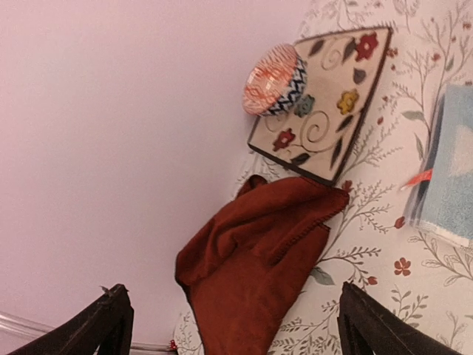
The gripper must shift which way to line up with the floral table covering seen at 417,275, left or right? Right.
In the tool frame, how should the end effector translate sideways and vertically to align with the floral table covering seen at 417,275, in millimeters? 147 millimeters right / 53 millimeters down.
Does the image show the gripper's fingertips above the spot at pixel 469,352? Yes.
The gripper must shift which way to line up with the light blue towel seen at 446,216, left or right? Right.
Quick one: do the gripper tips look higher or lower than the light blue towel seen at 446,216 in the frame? Lower.
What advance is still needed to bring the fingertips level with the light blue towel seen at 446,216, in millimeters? 51 millimeters.
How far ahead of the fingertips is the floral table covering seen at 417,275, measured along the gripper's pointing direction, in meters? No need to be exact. 0.04 meters.
